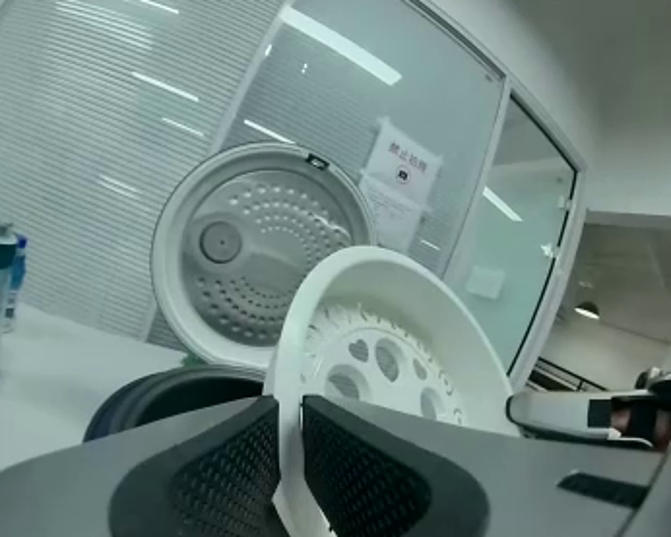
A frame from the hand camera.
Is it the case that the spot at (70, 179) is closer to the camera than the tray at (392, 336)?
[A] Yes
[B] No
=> [B]
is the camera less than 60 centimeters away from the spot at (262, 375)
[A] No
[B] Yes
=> [B]
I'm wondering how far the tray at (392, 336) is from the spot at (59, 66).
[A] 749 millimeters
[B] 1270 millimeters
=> [B]
